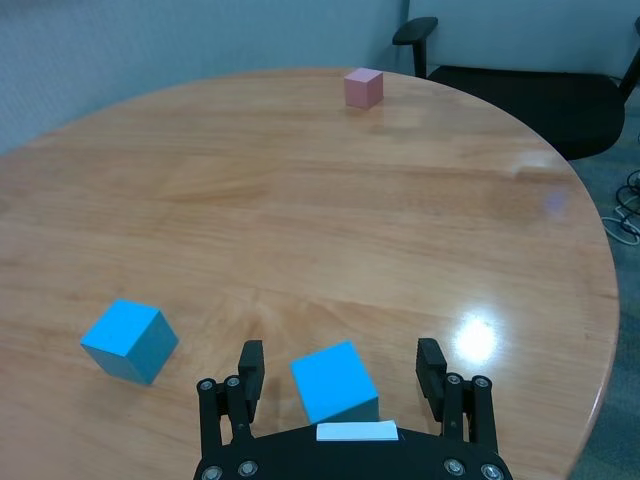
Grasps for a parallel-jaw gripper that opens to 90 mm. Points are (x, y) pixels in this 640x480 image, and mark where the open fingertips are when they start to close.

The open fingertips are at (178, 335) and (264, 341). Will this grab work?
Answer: No

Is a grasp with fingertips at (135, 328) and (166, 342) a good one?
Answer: No

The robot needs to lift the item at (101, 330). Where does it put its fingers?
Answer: [[80, 414], [171, 295]]

